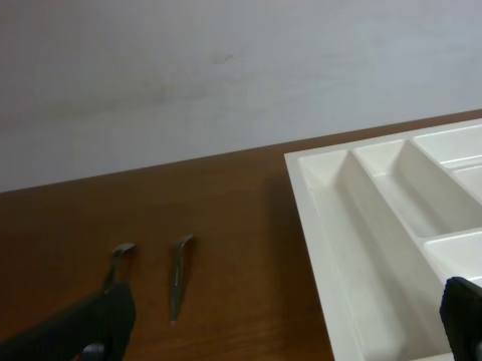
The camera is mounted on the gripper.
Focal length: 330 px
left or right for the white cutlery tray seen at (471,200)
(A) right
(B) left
(A) right
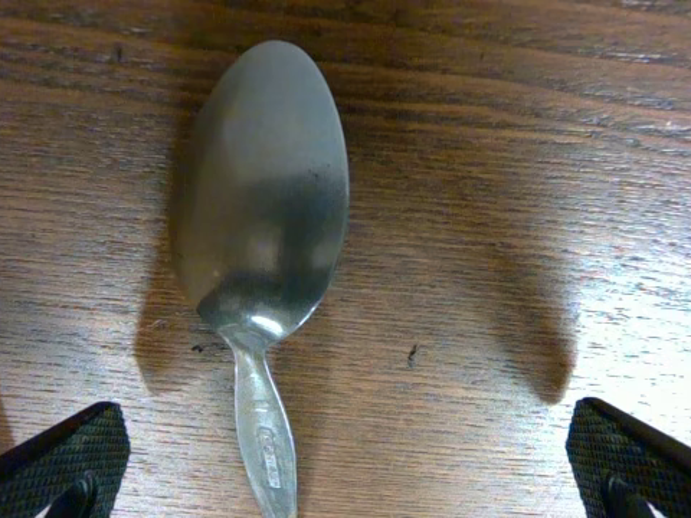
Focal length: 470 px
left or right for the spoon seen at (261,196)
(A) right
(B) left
(B) left
